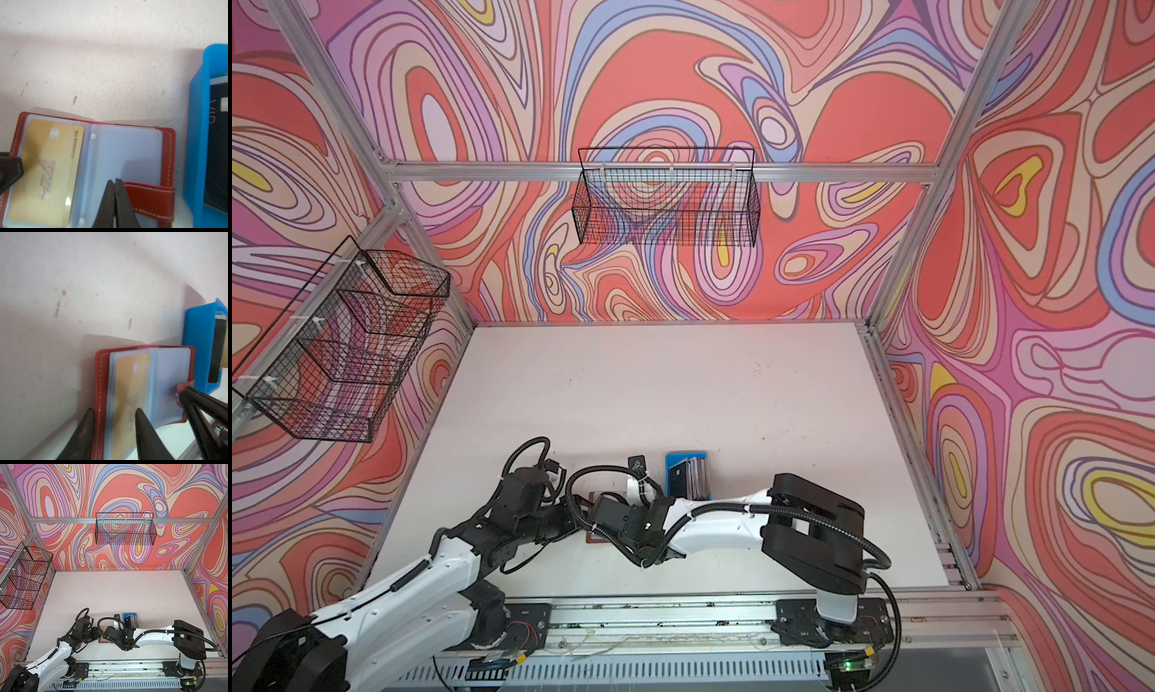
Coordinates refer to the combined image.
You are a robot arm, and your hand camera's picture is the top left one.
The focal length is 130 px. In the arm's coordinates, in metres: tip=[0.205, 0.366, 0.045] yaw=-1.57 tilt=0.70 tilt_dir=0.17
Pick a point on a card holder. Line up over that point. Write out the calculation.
Card holder: at (125, 150)
Spot straight below the gripper: (116, 175)
Error right in the picture ~ 0.010 m
Error up in the picture ~ 0.023 m
Picture right, in the arm's axes = (cos(yaw), sin(yaw)) = (cos(-1.57), sin(-1.57)) = (0.001, -1.000)
Picture up, in the arm's axes = (-sin(yaw), cos(yaw)) = (1.000, 0.001)
Move = error right * picture right + error up * picture up = 0.010 * (0.001, -1.000) + 0.023 * (1.000, 0.001) = (0.023, -0.010) m
Goal = tip + move = (0.205, 0.366) + (0.023, -0.010) = (0.228, 0.356) m
Distance to move = sqrt(0.023**2 + (-0.010)**2) = 0.025 m
Lined up before moving (within 0.02 m)? 0.025 >= 0.02, so no
